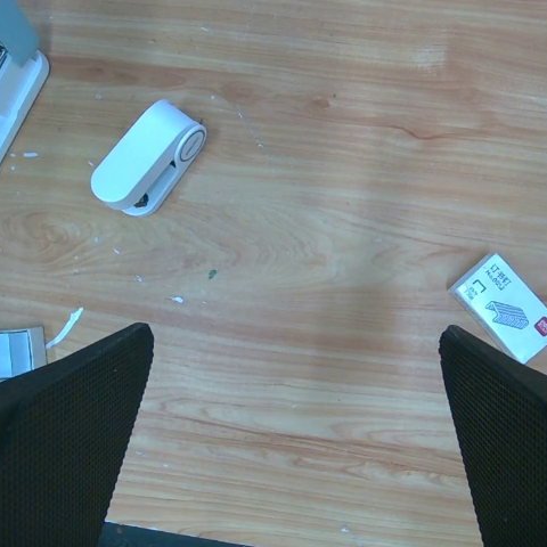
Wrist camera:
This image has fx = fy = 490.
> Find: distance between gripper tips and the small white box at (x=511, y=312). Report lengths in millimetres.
156 millimetres
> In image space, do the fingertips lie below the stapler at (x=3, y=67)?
yep
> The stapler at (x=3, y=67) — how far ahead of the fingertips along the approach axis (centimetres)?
17.3 centimetres
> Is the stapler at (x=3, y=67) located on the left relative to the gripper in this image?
yep
